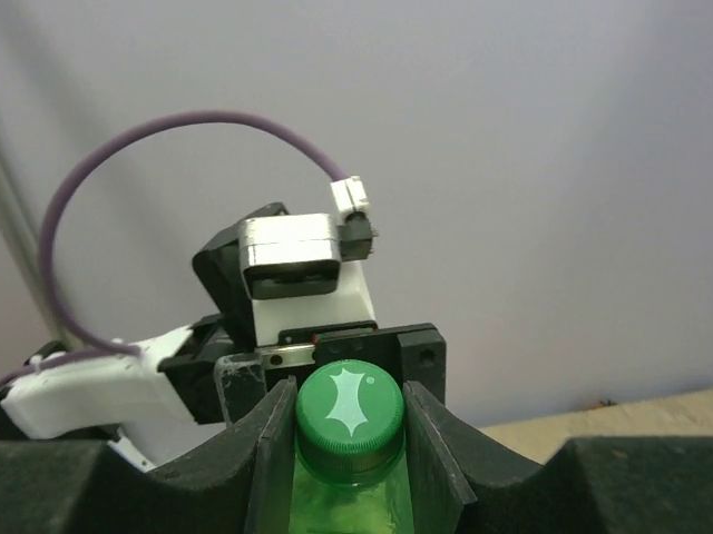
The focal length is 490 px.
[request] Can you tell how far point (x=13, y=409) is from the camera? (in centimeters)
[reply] around 39.8 centimeters
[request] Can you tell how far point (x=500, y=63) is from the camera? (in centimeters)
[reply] around 58.7 centimeters
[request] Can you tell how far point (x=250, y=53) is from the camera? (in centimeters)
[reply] around 56.3 centimeters
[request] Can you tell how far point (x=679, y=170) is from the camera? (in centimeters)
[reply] around 66.3 centimeters
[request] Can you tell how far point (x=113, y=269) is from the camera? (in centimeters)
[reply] around 67.4 centimeters
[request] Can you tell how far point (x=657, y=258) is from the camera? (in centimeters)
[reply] around 72.3 centimeters
